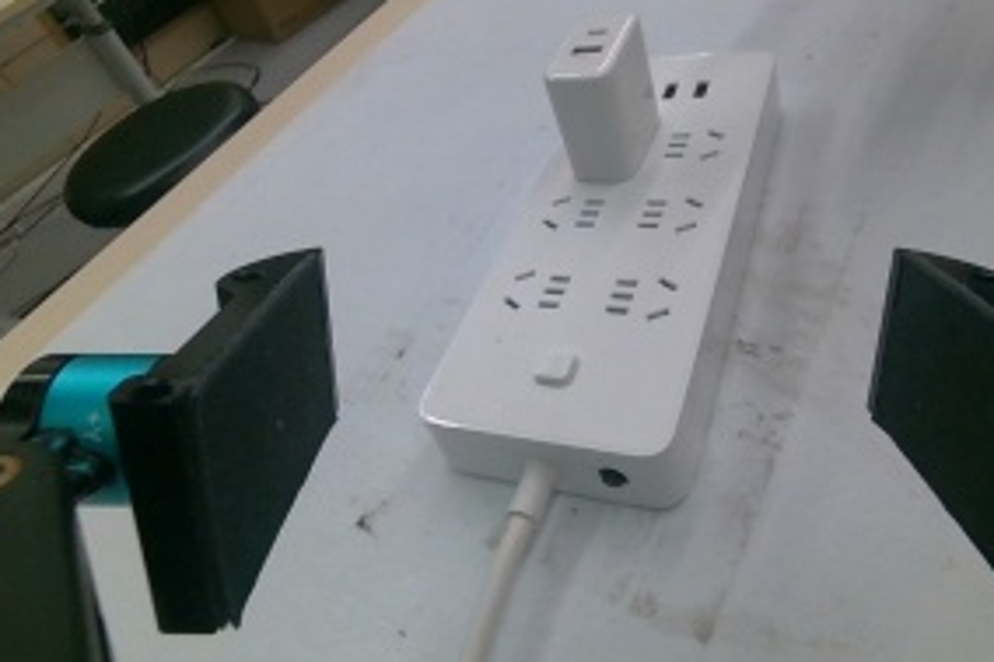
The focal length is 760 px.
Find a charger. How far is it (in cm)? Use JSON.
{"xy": [600, 92], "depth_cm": 27.9}
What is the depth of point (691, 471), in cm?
23.3
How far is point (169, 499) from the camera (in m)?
0.07
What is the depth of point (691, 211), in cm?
28.1
